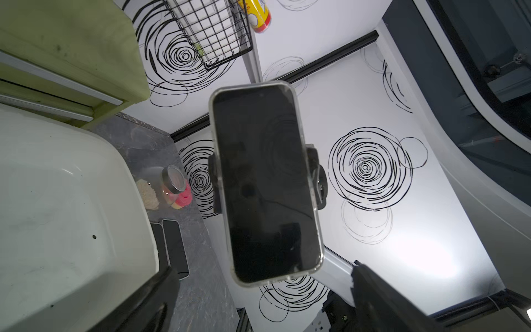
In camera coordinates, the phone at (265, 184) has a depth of 15.4cm.
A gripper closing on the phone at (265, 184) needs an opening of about 7.7cm.
